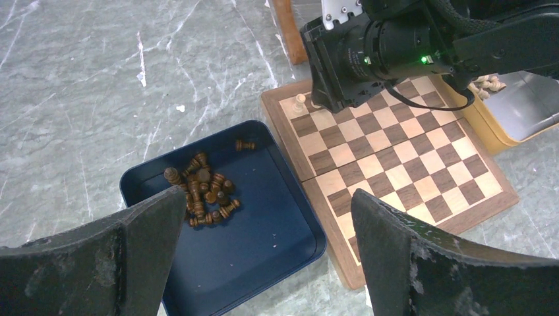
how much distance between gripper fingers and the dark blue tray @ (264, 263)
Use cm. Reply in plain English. The Euclidean distance from the gripper fingertips to the dark blue tray @ (264, 263) is 23.3 centimeters.
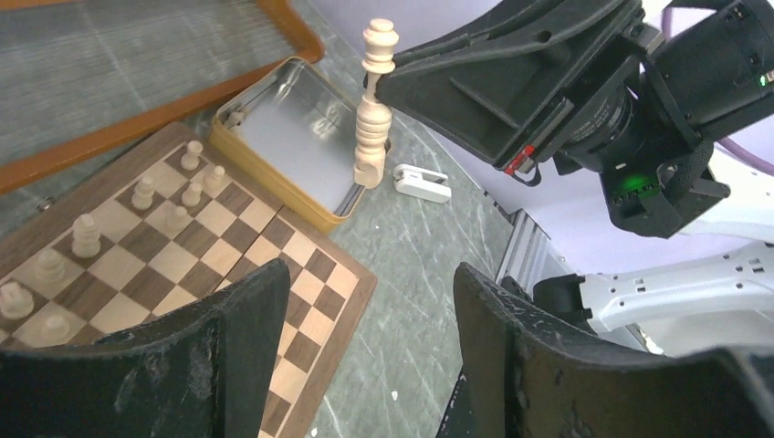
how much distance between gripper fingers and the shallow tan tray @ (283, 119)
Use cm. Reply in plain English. The Euclidean distance from the gripper fingertips to the shallow tan tray is 43.6 centimeters.
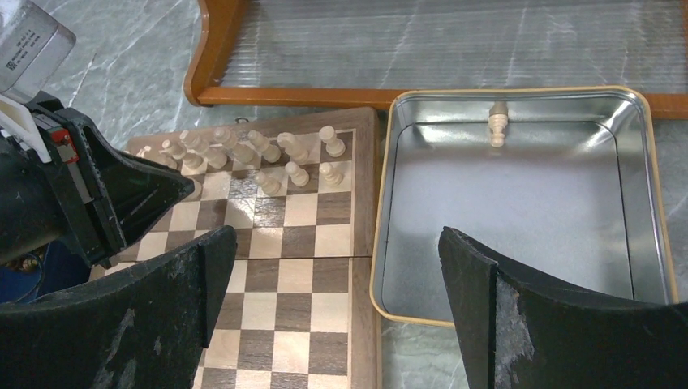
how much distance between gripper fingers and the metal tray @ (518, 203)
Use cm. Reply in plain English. The Euclidean distance from the gripper fingertips to the metal tray @ (518, 203) is 20.5 centimeters.
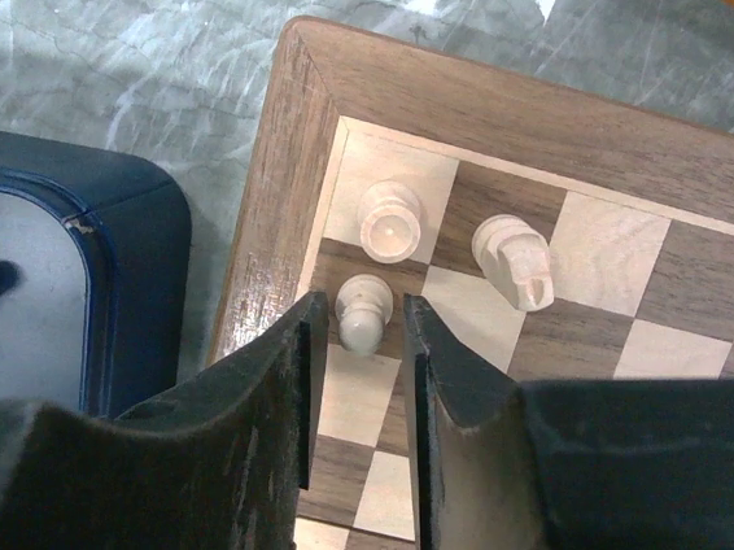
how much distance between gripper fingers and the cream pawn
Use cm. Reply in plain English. The Euclidean distance from the gripper fingertips to the cream pawn is 0.3 centimeters.
